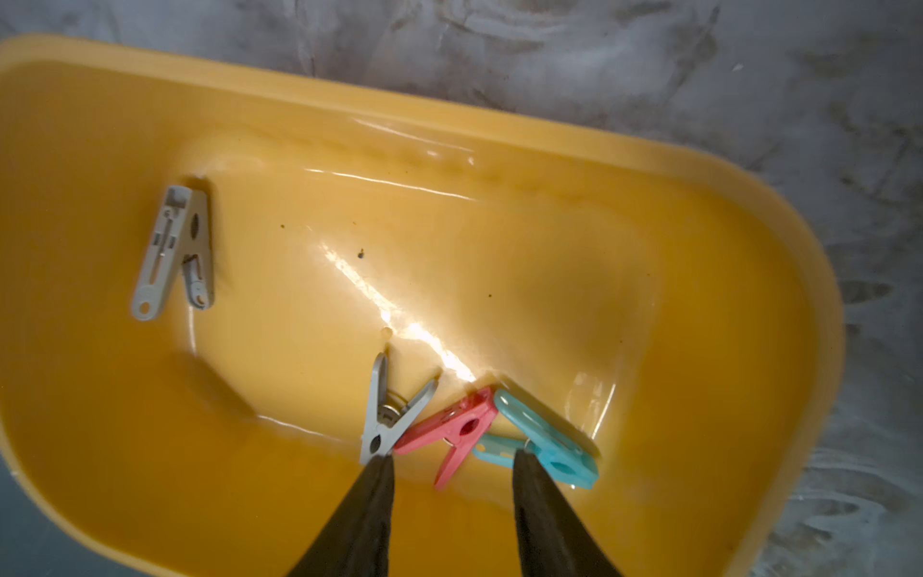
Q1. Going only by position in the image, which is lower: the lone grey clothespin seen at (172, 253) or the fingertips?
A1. the fingertips

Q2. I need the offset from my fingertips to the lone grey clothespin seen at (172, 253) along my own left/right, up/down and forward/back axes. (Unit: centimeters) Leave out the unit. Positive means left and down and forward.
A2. (12.3, -3.8, 6.7)

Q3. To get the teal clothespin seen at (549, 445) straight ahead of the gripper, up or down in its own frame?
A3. down

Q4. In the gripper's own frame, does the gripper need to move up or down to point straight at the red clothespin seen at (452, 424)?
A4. down

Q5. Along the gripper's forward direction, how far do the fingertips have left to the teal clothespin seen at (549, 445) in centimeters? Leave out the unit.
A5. 3.7

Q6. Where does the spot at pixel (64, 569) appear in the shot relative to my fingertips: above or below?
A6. below

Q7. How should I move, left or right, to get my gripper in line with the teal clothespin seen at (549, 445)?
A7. right

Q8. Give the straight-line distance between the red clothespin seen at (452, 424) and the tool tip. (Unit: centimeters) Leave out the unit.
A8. 5.3

